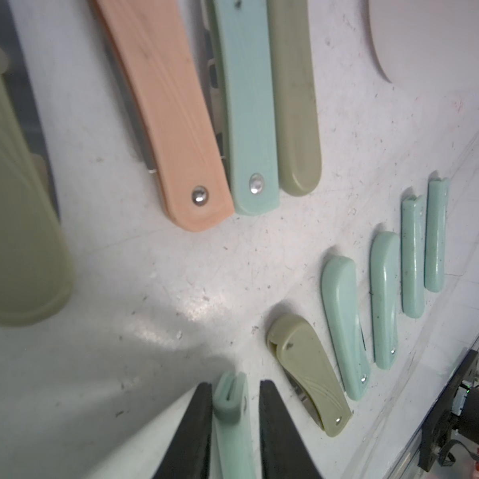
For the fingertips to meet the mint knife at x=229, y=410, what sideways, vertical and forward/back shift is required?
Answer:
Right 0.1 cm / down 0.6 cm / back 0.2 cm
